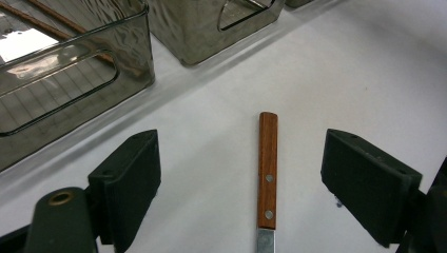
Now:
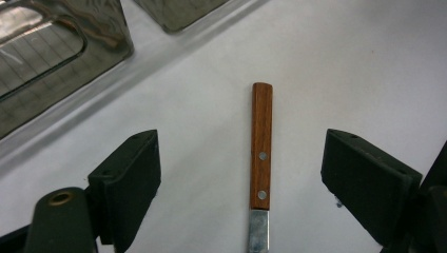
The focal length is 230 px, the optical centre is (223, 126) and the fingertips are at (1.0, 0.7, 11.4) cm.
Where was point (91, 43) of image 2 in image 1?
[121, 73]
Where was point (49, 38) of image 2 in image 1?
[83, 69]
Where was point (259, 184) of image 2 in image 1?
[266, 204]
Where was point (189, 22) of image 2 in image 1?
[204, 58]
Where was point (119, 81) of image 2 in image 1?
[140, 106]
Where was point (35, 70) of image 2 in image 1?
[69, 95]
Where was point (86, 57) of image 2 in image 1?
[114, 85]
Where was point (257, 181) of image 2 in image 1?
[264, 202]
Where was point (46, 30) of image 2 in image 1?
[83, 62]
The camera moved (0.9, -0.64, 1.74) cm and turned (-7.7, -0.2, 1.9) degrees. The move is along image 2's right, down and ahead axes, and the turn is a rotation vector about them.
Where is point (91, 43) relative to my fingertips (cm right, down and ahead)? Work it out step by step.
In image 1: (121, 73)
Lens distortion: small
Without the rotation = (121, 73) rotated by (7.7, 0.2, -1.9) degrees = (116, 43)
Shift in x = 116 - 91 = 25 px
Pixels from centre = 116 - 223 = -107 px
Depth = (focal length * move right - pixels from centre * move ahead) / shift = (230 * 0.9 - (-107) * 1.74) / 25 = (207 - (-186.18)) / 25 = 393.18 / 25 = 15.7 cm
Right of the camera = (x - centre x) * depth / focal length = (91 - 223) * 15.7 / 230 = -9.0 cm
Down from the camera = (y - centre y) * depth / focal length = (43 - 126) * 15.7 / 230 = -5.7 cm
From the fingertips = (right, down, depth) - fingertips = (-9.0, -5.7, 15.7) - (1.0, 0.7, 11.4) = (-10.0, -6.4, 4.3) cm
Would the fingertips close on that exact spot? no
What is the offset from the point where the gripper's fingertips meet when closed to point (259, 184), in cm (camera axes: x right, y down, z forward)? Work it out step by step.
In image 1: (266, 204)
Lens distortion: small
Without the rotation = (266, 204) rotated by (7.7, 0.2, -1.9) degrees = (267, 169)
Shift in y = 169 - 184 = -15 px
Pixels from centre = 169 - 126 = 43 px
Depth = (focal length * move down - pixels from centre * move ahead) / shift = (230 * (-0.64) - 43 * 1.74) / (-15) = (-147.2 - 74.82) / (-15) = -222.02 / (-15) = 14.8 cm
Right of the camera = (x - centre x) * depth / focal length = (259 - 223) * 14.8 / 230 = 2.3 cm
Down from the camera = (y - centre y) * depth / focal length = (184 - 126) * 14.8 / 230 = 3.7 cm
From the fingertips = (right, down, depth) - fingertips = (2.3, 3.7, 14.8) - (1.0, 0.7, 11.4) = (1.3, 3.0, 3.4) cm
Would the fingertips close on that exact spot? no
